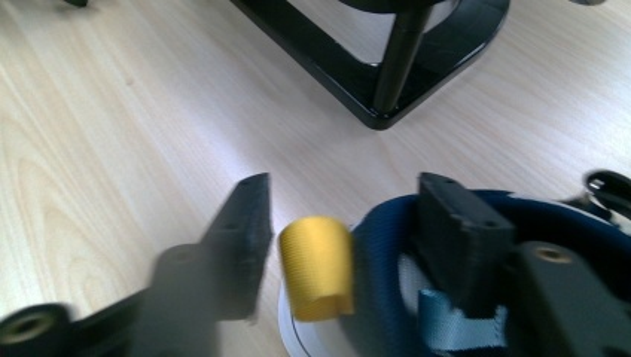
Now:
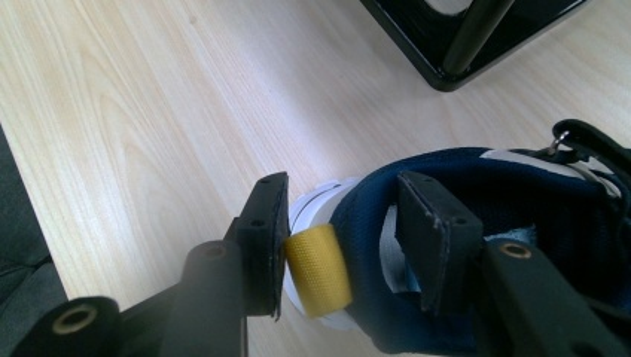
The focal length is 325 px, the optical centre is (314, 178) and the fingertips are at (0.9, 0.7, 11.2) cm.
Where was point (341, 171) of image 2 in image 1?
[288, 213]
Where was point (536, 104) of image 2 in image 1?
[462, 135]
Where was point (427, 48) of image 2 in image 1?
[358, 92]
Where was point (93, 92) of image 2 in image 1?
[10, 157]
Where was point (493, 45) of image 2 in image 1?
[414, 85]
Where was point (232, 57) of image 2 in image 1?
[170, 113]
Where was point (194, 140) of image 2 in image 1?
[128, 197]
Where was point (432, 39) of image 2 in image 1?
[360, 84]
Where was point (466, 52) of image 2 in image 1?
[392, 91]
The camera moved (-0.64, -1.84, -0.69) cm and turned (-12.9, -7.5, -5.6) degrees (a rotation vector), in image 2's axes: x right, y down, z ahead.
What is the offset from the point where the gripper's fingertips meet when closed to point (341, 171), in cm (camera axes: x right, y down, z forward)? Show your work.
In image 1: (288, 213)
Lens distortion: small
With the camera's turn undone = (288, 213) rotated by (12.9, 7.5, 5.6) degrees = (331, 139)
Parallax in y = 139 − 171 = -32 px
Pixels from centre = 139 − 178 = -39 px
Depth = (focal length × move down − pixels from centre × move ahead) / parallax = (325 × (-1.84) − (-39) × (-0.69)) / (-32) = (-598 − 26.91) / (-32) = -624.91 / (-32) = 19.5 cm
Right of the camera = (x − centre x) × depth / focal length = (341 − 314) × 19.5 / 325 = 1.6 cm
Down from the camera = (y − centre y) × depth / focal length = (171 − 178) × 19.5 / 325 = -0.4 cm
From the fingertips = (right, down, depth) − fingertips = (1.6, -0.4, 19.5) − (0.9, 0.7, 11.2) = (0.7, -1.1, 8.3) cm
If I closed now, would that point be between the fingertips? no
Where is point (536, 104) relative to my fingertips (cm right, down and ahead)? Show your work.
In image 1: (462, 135)
Lens distortion: small
With the camera's turn undone = (462, 135) rotated by (12.9, 7.5, 5.6) degrees = (535, 70)
Parallax in y = 70 − 104 = -34 px
Pixels from centre = 70 − 178 = -108 px
Depth = (focal length × move down − pixels from centre × move ahead) / parallax = (325 × (-1.84) − (-108) × (-0.69)) / (-34) = (-598 − 74.52) / (-34) = -672.52 / (-34) = 19.8 cm
Right of the camera ≈ 13.7 cm
Down from the camera ≈ -4.5 cm
From the fingertips = (right, down, depth) − fingertips = (13.7, -4.5, 19.8) − (0.9, 0.7, 11.2) = (12.8, -5.2, 8.6) cm
If I closed now, would that point be between the fingertips? no
